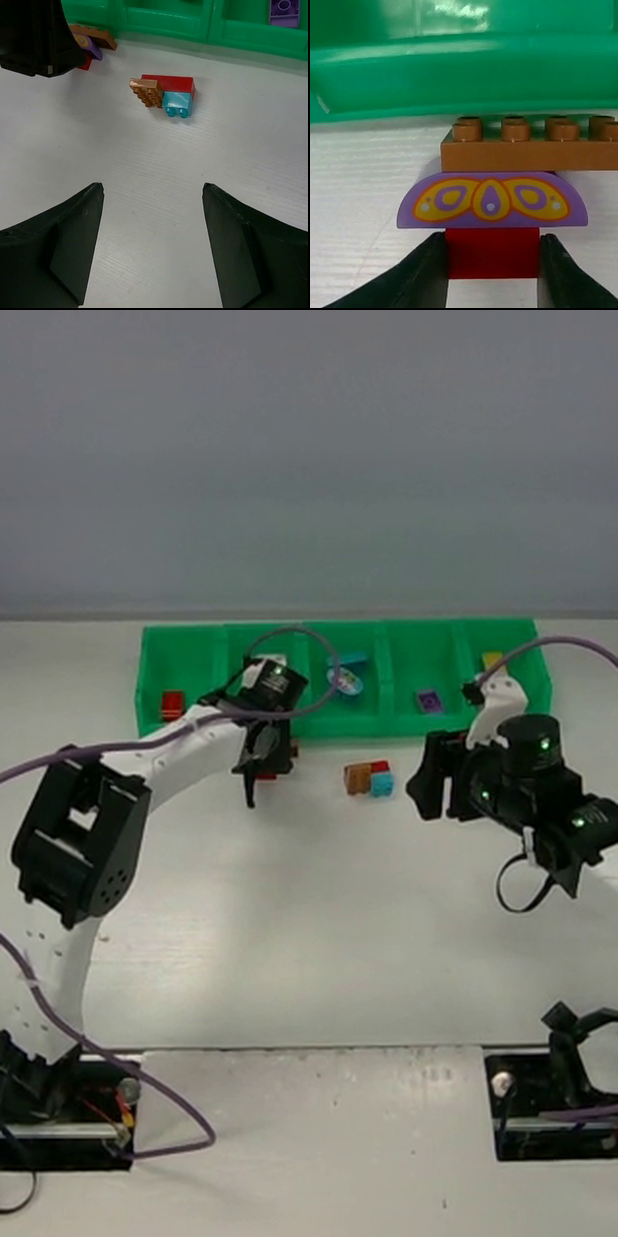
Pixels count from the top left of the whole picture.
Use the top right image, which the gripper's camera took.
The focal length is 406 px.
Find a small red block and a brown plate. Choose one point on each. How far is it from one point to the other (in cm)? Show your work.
Small red block: pixel (492, 255), depth ≈ 13.6 cm
Brown plate: pixel (541, 153), depth ≈ 12.4 cm
Difference in the image plane ≈ 3.6 cm
Depth difference = 13.6 - 12.4 = 1.2 cm
Total distance = √(difference in the image plane² + depth difference²) = √(3.6² + 1.2²) = 3.8 cm
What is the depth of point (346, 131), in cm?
15.4
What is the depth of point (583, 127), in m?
0.141
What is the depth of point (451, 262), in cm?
13.7
